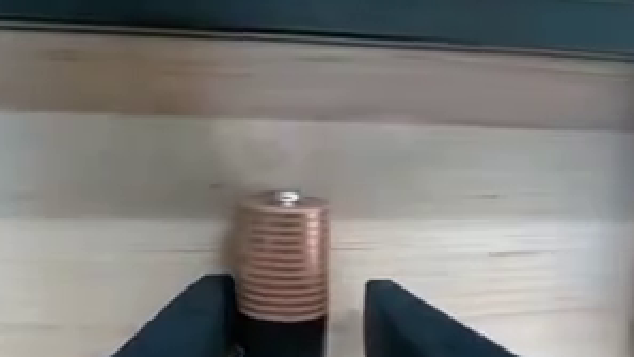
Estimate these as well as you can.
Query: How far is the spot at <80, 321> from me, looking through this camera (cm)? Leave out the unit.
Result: 9.6
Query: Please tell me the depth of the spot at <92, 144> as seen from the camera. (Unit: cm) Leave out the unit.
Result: 9.2
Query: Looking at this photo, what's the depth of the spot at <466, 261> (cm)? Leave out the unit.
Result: 10.9
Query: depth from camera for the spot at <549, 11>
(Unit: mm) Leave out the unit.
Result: 100
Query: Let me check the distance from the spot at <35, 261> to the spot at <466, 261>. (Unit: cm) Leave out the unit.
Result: 6.4
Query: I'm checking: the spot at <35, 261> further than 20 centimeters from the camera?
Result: No.
